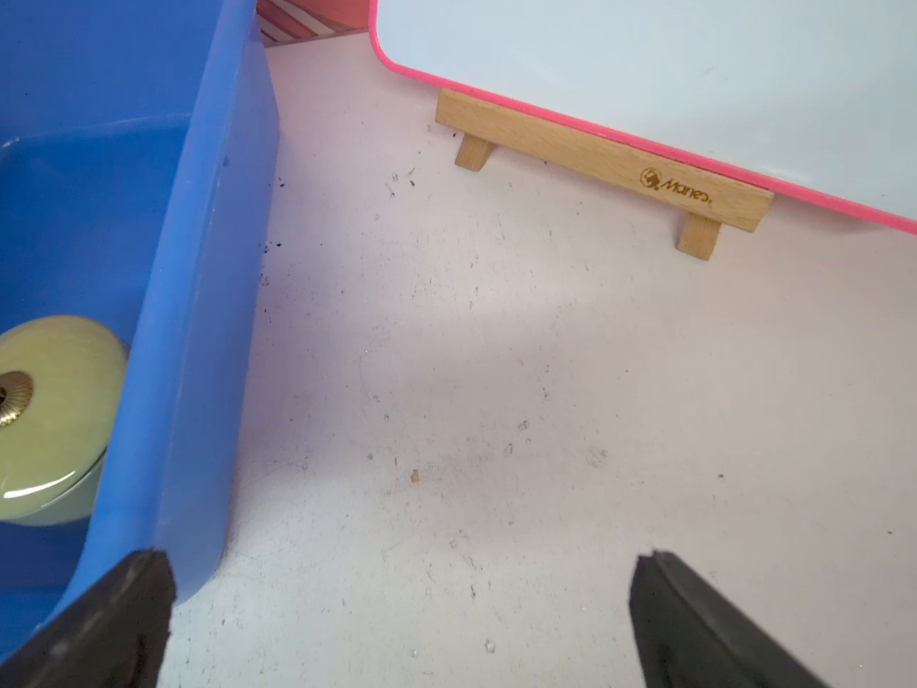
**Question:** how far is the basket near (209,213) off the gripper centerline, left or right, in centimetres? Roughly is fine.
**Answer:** 8 left

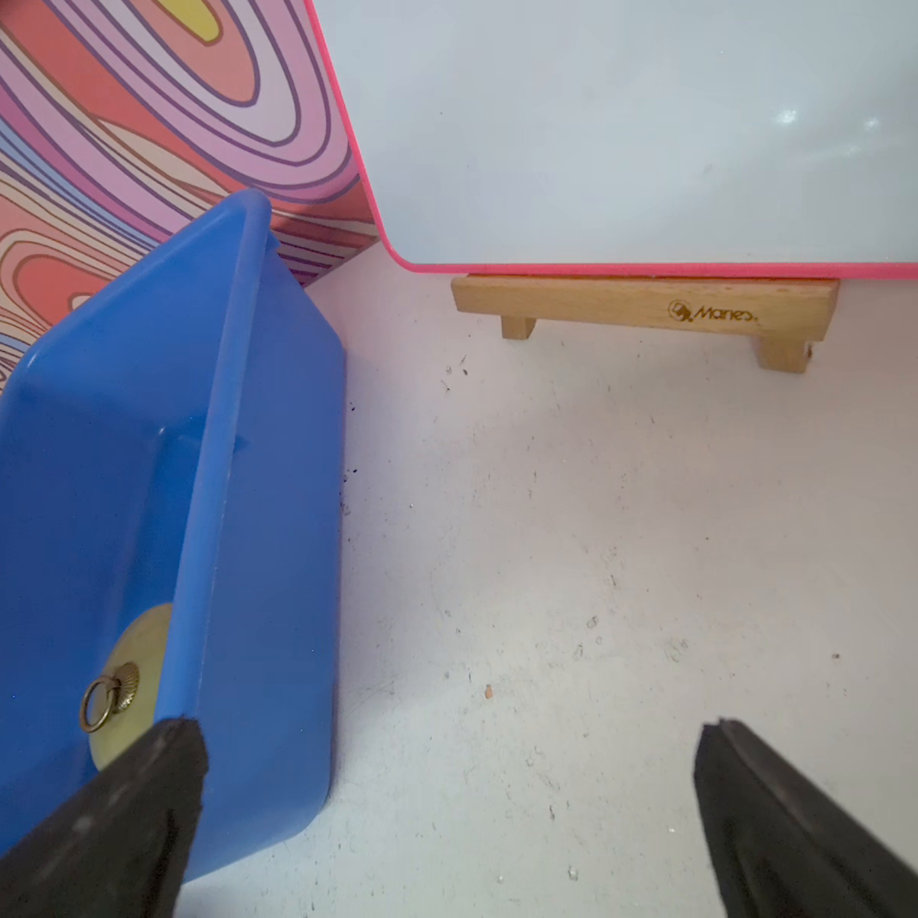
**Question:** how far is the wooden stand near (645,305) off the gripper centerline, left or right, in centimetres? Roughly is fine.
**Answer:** 9 right

